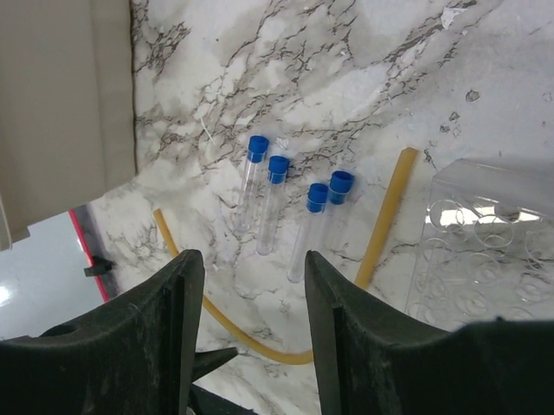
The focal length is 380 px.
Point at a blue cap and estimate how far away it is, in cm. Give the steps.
Position in the image: (257, 142)
Edges: (252, 162), (261, 136)
Span in the image = √((261 − 252)² + (162 − 136)²) = 28 px
Physical span ≈ 1.9 cm
Depth = focal length × physical span ÷ span in the image = 380 × 1.9 ÷ 28 = 25.8 cm
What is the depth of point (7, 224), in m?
0.30
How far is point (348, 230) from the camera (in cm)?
24.4
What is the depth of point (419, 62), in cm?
18.3
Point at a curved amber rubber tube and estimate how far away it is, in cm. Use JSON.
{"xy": [300, 358], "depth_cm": 32.2}
